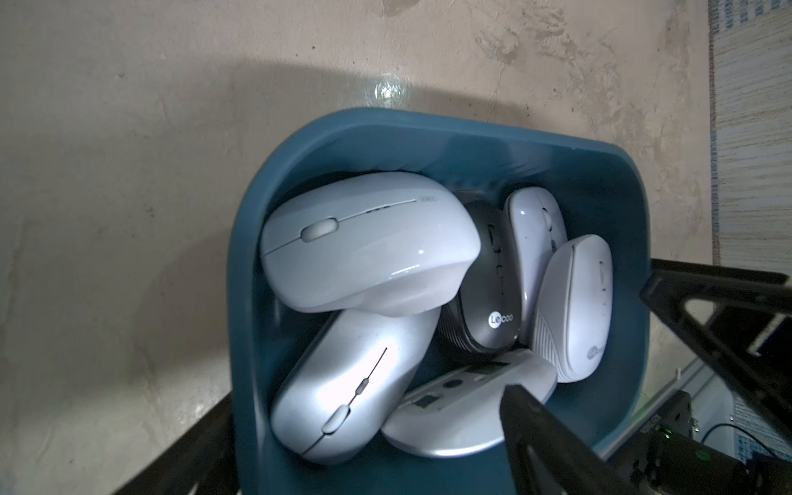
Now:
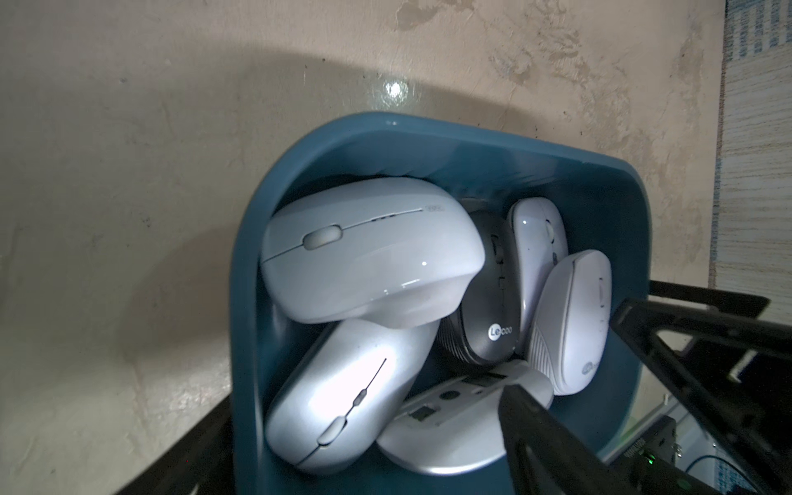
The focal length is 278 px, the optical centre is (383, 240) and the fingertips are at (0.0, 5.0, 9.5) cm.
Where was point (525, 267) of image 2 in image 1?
[524, 255]
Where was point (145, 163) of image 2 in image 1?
[146, 154]
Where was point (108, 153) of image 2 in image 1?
[109, 146]
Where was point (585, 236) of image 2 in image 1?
[583, 221]
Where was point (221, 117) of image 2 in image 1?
[217, 107]
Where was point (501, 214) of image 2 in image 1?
[497, 204]
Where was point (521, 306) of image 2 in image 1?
[522, 295]
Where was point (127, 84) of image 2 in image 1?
[124, 78]
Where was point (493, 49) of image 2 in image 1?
[479, 30]
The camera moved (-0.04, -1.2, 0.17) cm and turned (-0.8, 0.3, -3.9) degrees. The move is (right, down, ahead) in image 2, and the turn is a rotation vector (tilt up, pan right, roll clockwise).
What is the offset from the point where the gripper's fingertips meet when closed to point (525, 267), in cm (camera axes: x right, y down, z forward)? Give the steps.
Match in image 1: (524, 255)
Lens distortion: small
Without the rotation = (524, 255) rotated by (0.8, -0.3, 3.9) degrees = (521, 261)
Parallax in y = 261 − 267 = -6 px, too small to triangulate
Depth ≈ 16.0 cm
Right of the camera = (x − centre x) × depth ÷ focal length = (525 − 383) × 16.0 ÷ 278 = 8.2 cm
Down from the camera = (y − centre y) × depth ÷ focal length = (267 − 240) × 16.0 ÷ 278 = 1.6 cm
Offset = (right, down, depth) − fingertips = (8.2, 1.6, 16.0) − (0.0, 5.0, 9.5) = (8.2, -3.4, 6.5) cm
Between the fingers? no
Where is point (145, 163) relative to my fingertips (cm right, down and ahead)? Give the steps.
Match in image 1: (146, 154)
Lens distortion: small
Without the rotation = (146, 154) rotated by (0.8, -0.3, 3.9) degrees = (149, 133)
Parallax in y = 133 − 163 = -30 px
Pixels from centre = 133 − 240 = -107 px
Depth = (focal length × move down − pixels from centre × move ahead) ÷ parallax = (278 × (-1.2) − (-107) × 0.17) ÷ (-30) = (-333.6 − (-18.19)) ÷ (-30) = -315.41 ÷ (-30) = 10.5 cm
Right of the camera ≈ -9.0 cm
Down from the camera ≈ -2.7 cm
Offset = (right, down, depth) − fingertips = (-9.0, -2.7, 10.5) − (0.0, 5.0, 9.5) = (-9.0, -7.7, 1.0) cm
Between the fingers? no
